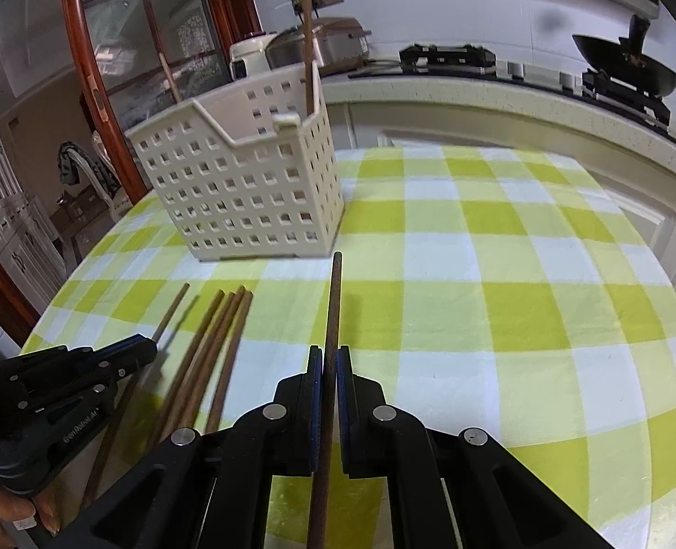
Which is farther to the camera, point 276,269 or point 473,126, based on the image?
point 473,126

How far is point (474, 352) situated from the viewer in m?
0.152

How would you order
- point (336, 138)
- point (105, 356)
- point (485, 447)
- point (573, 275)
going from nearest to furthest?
point (485, 447), point (105, 356), point (573, 275), point (336, 138)

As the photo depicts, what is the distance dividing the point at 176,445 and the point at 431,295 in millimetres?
171

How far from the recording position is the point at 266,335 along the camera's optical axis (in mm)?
189

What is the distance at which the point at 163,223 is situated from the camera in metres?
0.372

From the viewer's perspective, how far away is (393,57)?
841mm

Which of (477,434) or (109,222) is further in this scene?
(109,222)

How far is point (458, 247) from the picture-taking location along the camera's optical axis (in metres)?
0.219

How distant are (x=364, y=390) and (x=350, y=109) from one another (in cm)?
57.2

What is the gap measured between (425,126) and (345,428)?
52.4cm

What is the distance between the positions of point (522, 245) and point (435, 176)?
146 mm

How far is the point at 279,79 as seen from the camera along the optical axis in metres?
0.202

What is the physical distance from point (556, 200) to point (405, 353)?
25.3cm

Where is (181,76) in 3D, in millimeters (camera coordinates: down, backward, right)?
(-915, -957, -696)

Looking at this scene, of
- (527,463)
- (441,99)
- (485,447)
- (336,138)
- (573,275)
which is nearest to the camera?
(485,447)

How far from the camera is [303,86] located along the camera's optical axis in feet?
0.673

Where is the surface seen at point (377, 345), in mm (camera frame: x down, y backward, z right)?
(42, -168, 24)

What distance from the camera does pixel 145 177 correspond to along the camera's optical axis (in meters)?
0.981

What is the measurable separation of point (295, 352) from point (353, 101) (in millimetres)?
494

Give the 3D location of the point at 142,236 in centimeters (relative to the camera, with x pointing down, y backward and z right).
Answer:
(-6.0, -36.0, -28.8)

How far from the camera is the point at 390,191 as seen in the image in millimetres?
302
